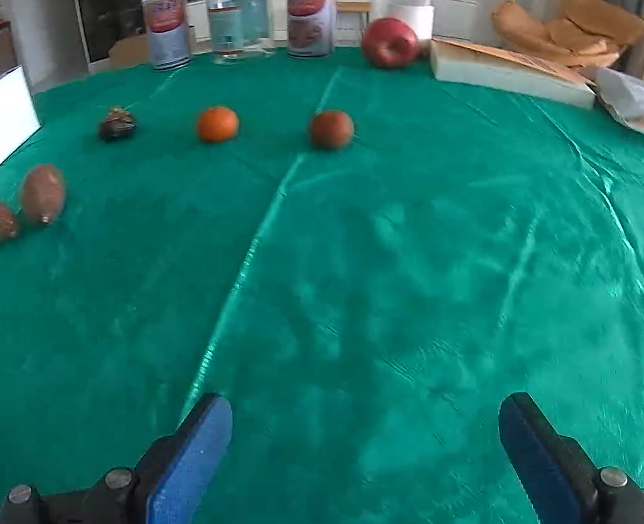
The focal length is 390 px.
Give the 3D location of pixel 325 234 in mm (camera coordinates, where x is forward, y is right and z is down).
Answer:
(209, 2, -15)

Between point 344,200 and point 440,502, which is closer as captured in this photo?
point 440,502

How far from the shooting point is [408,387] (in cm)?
14.3

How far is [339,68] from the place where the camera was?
421 millimetres

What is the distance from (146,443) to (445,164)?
0.245 m

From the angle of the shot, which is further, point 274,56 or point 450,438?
point 274,56

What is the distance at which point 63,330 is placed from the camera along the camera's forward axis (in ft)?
0.561

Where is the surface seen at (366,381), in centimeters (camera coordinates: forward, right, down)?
(14.6, 1.7, 4.7)

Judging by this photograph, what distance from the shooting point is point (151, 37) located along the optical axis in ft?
1.478

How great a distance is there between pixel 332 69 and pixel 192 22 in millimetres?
2766

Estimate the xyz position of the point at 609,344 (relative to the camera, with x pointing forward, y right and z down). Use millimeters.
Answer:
(147, 139, 38)

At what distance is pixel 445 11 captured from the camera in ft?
7.028

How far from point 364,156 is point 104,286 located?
0.190 metres

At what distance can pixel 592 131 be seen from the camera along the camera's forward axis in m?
0.319

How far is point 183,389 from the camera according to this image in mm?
147

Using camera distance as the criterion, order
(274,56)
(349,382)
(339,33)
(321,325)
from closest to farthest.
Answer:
(349,382) → (321,325) → (274,56) → (339,33)

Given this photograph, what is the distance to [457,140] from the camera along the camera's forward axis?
0.285 meters

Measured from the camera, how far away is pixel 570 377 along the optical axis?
0.453 feet

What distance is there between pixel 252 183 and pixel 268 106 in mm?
133

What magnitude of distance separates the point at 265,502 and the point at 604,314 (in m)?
0.182

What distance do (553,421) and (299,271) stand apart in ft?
0.444

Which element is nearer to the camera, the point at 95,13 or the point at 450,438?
the point at 450,438

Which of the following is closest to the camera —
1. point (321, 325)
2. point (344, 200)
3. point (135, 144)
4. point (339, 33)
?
point (321, 325)
